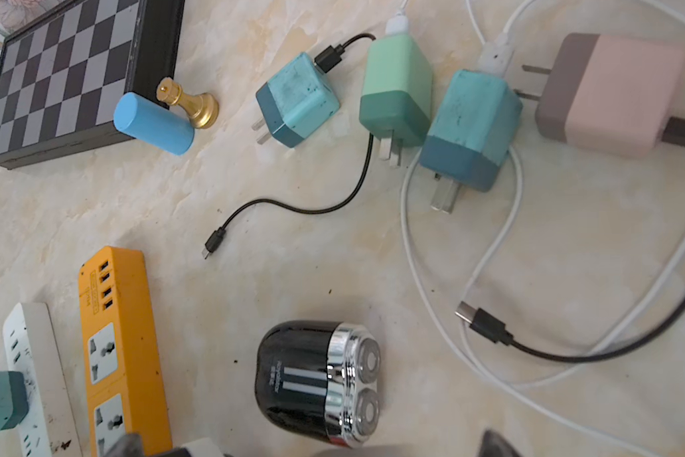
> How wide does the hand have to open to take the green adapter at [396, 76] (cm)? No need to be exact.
around 4 cm
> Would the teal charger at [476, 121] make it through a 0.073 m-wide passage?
yes
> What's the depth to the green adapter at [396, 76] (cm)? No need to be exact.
around 23 cm
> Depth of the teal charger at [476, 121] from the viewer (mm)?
around 200 mm
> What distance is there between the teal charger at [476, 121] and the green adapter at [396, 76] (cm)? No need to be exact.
around 5 cm
